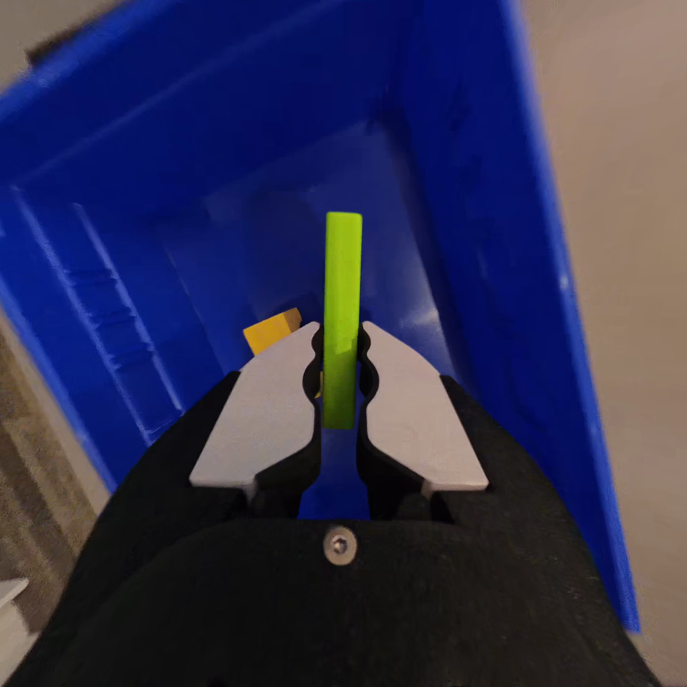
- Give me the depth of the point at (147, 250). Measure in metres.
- 0.196 m
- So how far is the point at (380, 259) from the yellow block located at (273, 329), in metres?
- 0.085 m
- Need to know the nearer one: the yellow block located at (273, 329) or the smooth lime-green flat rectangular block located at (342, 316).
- the smooth lime-green flat rectangular block
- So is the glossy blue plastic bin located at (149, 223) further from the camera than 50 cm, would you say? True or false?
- false
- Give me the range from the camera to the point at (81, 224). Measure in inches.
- 6.3 in
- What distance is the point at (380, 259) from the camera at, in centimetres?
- 19.5 cm
